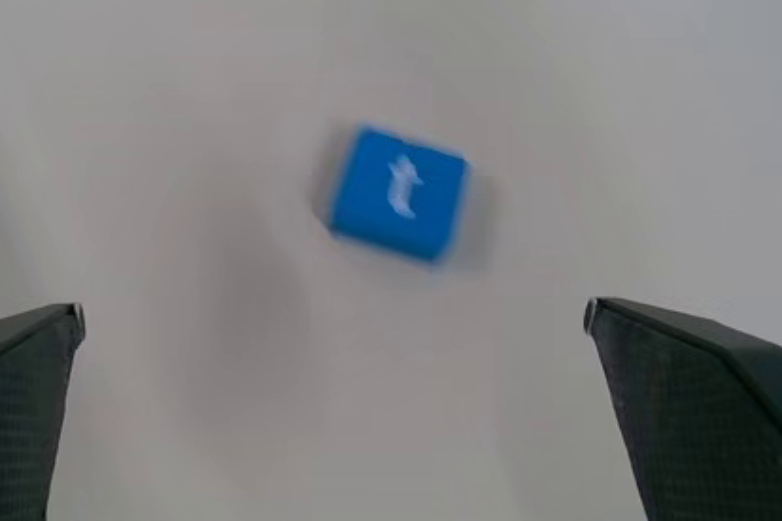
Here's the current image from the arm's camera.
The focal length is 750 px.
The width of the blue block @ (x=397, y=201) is 0.031 m.
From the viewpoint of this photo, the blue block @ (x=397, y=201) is 0.196 m away.
